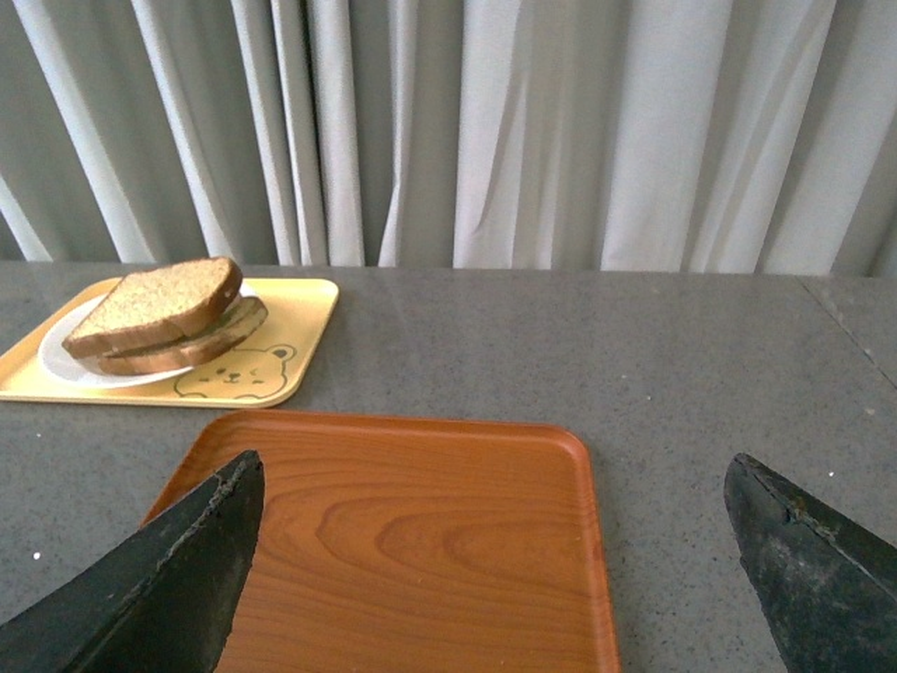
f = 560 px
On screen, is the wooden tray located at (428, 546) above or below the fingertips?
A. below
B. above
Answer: A.
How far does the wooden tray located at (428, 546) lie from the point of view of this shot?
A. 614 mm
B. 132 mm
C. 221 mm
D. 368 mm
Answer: D.
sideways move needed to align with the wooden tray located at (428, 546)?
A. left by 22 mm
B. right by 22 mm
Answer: A.
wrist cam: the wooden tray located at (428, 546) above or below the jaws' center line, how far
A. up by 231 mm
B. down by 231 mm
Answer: B.
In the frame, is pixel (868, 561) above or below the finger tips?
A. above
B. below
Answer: B.
